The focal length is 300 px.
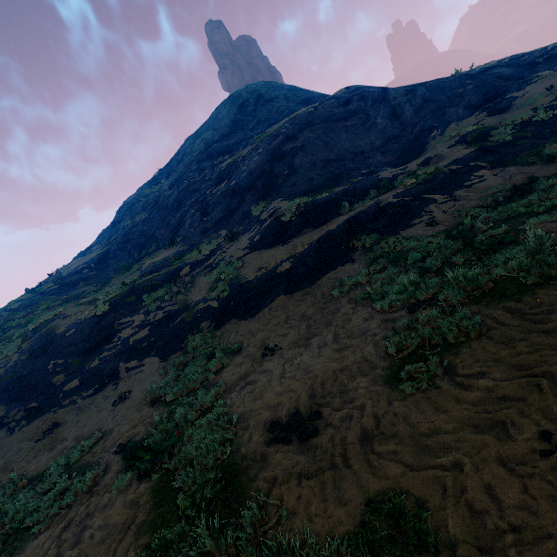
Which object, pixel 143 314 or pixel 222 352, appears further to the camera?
pixel 143 314

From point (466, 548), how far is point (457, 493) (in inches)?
16.6

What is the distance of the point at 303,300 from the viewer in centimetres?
986

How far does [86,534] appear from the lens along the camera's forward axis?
14.4 ft

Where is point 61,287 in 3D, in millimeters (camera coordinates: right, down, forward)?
(-17347, 725, 23929)

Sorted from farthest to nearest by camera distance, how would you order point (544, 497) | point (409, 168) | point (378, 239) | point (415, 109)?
point (415, 109)
point (409, 168)
point (378, 239)
point (544, 497)

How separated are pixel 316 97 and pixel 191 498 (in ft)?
127

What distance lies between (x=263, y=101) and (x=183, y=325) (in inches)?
1311

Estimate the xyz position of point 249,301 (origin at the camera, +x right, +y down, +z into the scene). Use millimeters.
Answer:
(-1086, 820, 11125)

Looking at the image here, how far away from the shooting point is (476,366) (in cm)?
366

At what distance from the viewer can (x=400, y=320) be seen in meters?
5.72

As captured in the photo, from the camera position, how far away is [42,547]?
15.4 feet

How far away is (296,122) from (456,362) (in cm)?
2253

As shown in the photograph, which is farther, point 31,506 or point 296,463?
point 31,506

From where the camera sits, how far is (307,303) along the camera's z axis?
945cm

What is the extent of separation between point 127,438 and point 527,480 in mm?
7412

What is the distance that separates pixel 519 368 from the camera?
3338 millimetres

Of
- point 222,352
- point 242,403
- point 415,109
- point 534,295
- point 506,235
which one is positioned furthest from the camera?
point 415,109

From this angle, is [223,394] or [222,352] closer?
[223,394]

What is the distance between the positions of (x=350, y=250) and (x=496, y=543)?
9577 millimetres

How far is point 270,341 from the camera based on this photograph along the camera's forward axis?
8.14 meters

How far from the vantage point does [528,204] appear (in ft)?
26.8

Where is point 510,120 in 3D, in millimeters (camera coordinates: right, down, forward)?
(11244, -7704, 14611)
